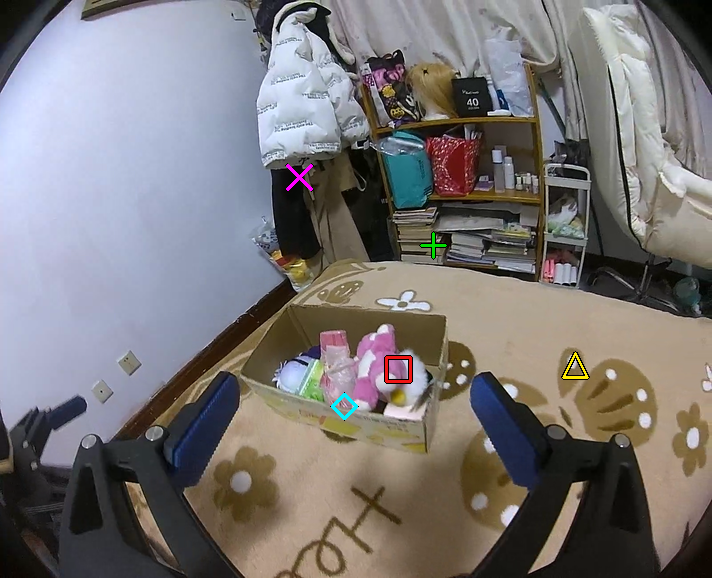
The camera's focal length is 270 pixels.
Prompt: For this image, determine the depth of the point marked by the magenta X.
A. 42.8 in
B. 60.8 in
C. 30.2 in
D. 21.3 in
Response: A. 42.8 in

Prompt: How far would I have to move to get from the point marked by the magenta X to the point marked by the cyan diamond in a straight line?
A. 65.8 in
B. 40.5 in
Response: B. 40.5 in

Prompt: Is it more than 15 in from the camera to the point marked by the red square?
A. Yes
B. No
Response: B. No

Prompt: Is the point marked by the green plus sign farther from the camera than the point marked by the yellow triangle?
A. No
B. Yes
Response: B. Yes

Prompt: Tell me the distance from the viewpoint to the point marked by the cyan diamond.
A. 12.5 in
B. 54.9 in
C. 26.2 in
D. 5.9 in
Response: A. 12.5 in

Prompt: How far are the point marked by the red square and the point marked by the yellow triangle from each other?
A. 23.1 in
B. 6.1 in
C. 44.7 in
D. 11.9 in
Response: D. 11.9 in

